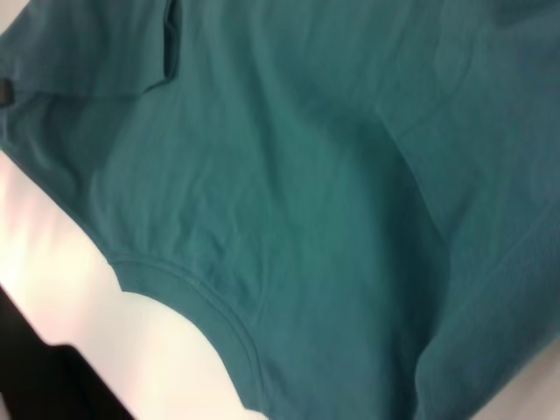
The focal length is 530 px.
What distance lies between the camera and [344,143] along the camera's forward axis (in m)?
0.28

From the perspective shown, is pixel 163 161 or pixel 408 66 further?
pixel 163 161

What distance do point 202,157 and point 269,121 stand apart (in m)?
0.06

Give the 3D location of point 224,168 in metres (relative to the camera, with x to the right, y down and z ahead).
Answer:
(-0.040, -0.028, 0.344)

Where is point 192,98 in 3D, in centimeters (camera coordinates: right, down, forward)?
(-6.6, -8.0, 37.5)

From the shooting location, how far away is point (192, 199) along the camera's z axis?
35.7 centimetres

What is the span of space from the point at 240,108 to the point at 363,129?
91 millimetres

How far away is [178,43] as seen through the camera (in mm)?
395

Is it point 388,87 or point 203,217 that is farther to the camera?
point 203,217

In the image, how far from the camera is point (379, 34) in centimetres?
27.7

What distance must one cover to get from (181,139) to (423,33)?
0.599 feet

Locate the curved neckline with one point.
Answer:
[202, 298]

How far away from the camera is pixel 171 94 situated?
0.39 meters

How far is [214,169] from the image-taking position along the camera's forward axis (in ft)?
1.15

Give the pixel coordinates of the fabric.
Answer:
(332, 175)

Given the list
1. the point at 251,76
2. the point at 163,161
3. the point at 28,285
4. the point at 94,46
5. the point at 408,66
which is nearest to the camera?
the point at 408,66

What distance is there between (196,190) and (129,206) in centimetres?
7.2

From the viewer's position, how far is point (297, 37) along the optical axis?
31.8 centimetres

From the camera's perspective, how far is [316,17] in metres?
0.31
